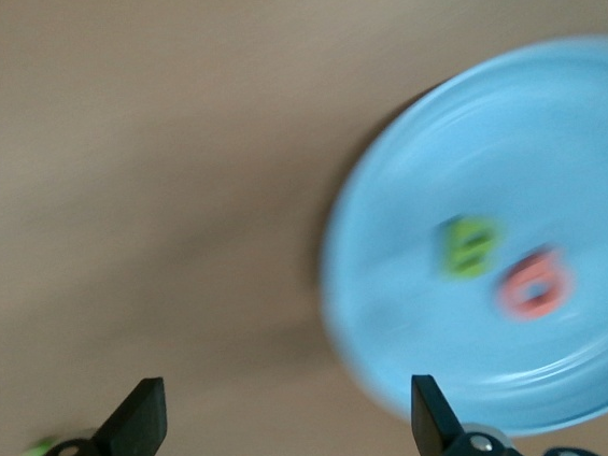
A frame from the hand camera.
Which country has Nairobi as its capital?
Kenya

between pixel (511,183) and pixel (175,339) which is further from camera
Pixel (175,339).

Q: distance between the blue plate located at (571,133) and pixel (555,288)?
~7.9cm.

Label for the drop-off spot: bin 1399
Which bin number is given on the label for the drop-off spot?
Bin 1399

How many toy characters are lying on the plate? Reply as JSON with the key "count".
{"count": 2}

Along the viewing direction, how far away is the blue plate located at (571,133)?
~19.1cm.

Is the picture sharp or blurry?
The picture is blurry, as if the camera was moving.

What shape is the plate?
Round

depth of pixel (436,99)
~16.8cm.

